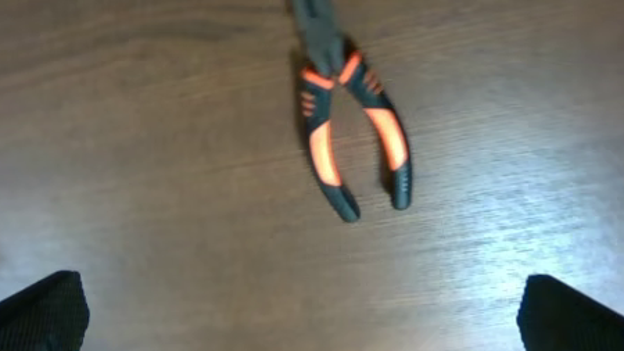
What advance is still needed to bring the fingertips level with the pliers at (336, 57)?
Approximately 15.0 cm

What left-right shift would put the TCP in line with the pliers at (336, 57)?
1.6 cm to the right

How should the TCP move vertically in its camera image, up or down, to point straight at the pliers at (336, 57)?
Up

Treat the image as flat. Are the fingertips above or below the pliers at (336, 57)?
Below

